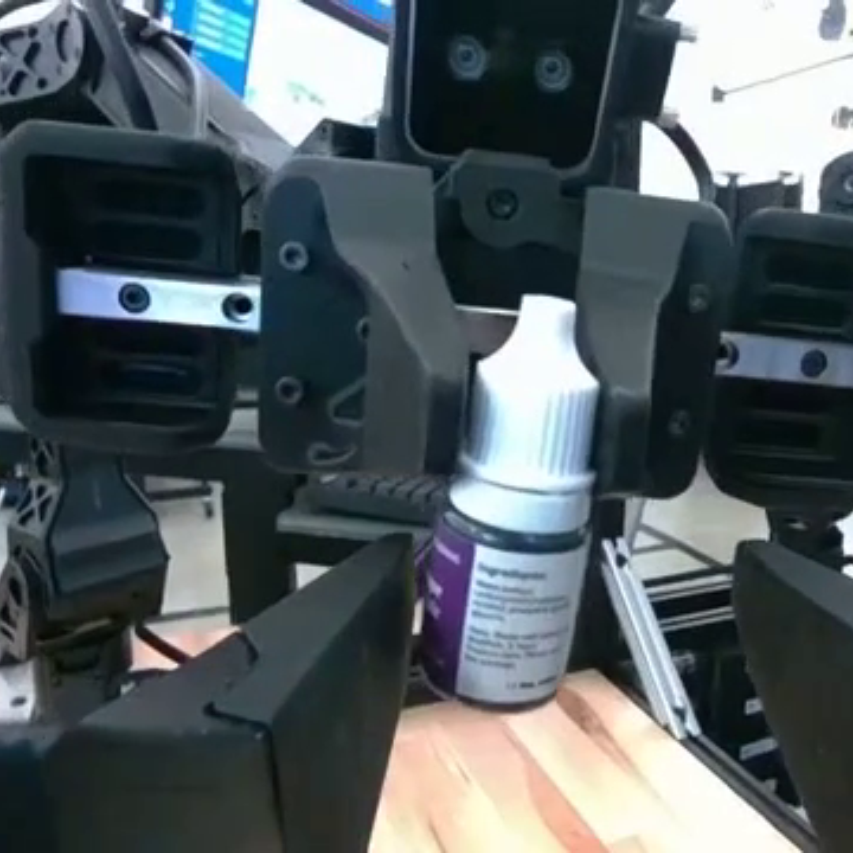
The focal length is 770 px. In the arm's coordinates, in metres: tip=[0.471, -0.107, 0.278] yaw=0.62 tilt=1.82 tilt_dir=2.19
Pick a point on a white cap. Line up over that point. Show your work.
White cap: at (534, 382)
Going straight down, the gripper lands at: (577, 567)
Offset right in the picture ≈ -0.007 m
Offset up in the picture ≈ -0.025 m (measured in the arm's xy plane; from this camera angle, the point appears above the landing spot)
Picture right, in the arm's axes = (cos(yaw), sin(yaw)) = (cos(0.62), sin(0.62)) = (0.814, 0.581)
Picture up, in the arm's axes = (-sin(yaw), cos(yaw)) = (-0.581, 0.814)
Move = offset right × picture right + offset up × picture up = -0.007 × (0.814, 0.581) + (-0.025) × (-0.581, 0.814) = (0.009, -0.024) m
Target = tip + move = (0.471, -0.107) + (0.009, -0.024) = (0.480, -0.131) m
Length of the move = √(0.009² + (-0.024)²) = 0.026 m
Already lined up (within 0.02 m)? 0.026 ≥ 0.02, so no
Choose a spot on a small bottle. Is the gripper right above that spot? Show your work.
Small bottle: at (508, 560)
Going straight down, the gripper lands at: (577, 567)
Offset right in the picture ≈ -0.009 m
Offset up in the picture ≈ -0.027 m
Picture right, in the arm's axes = (cos(yaw), sin(yaw)) = (cos(0.62), sin(0.62)) = (0.814, 0.581)
Picture up, in the arm's axes = (-sin(yaw), cos(yaw)) = (-0.581, 0.814)
Move = offset right × picture right + offset up × picture up = -0.009 × (0.814, 0.581) + (-0.027) × (-0.581, 0.814) = (0.008, -0.027) m
Target = tip + move = (0.471, -0.107) + (0.008, -0.027) = (0.479, -0.134) m
Length of the move = √(0.008² + (-0.027)²) = 0.028 m
Lined up (within 0.02 m)? 0.028 ≥ 0.02, so no
